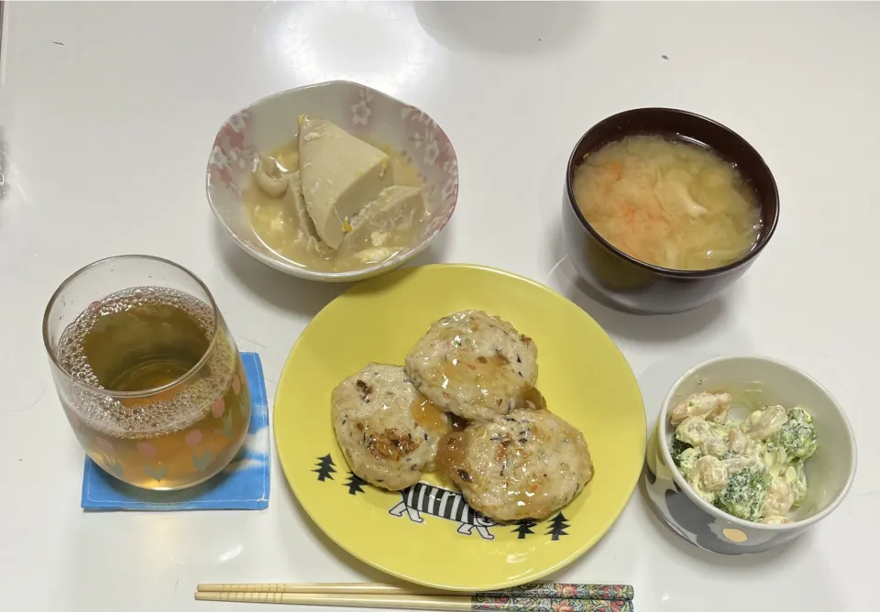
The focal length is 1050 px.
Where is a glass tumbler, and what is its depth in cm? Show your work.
Position in the image: (148, 372)
Edges: (93, 264), (203, 480)
Apparent size = √((203 - 93)² + (480 - 264)²) = 242 px
Actual size ≈ 11.3 cm
Depth = focal length · actual size / apparent size = 1050 · 11.3 / 242 = 49.0 cm
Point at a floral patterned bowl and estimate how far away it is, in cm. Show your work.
Position in the image: (349, 117)
Edges: (208, 165), (456, 158)
Apparent size = √((456 - 208)² + (165 - 158)²) = 248 px
Actual size ≈ 14.7 cm
Depth = focal length · actual size / apparent size = 1050 · 14.7 / 248 = 62.2 cm
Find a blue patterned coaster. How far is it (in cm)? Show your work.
Position in the image: (211, 492)
Edges: (86, 508), (268, 441)
Apparent size = √((268 - 86)² + (508 - 441)²) = 194 px
Actual size ≈ 9.9 cm
Depth = focal length · actual size / apparent size = 1050 · 9.9 / 194 = 53.6 cm
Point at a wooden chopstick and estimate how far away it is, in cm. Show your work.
Position in the image: (423, 590)
Edges: (196, 586), (632, 594)
Apparent size = √((632 - 196)² + (594 - 586)²) = 436 px
Actual size ≈ 21.3 cm
Depth = focal length · actual size / apparent size = 1050 · 21.3 / 436 = 51.3 cm
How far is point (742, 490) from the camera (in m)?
0.502
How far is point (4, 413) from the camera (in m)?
0.557
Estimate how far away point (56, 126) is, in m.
0.665
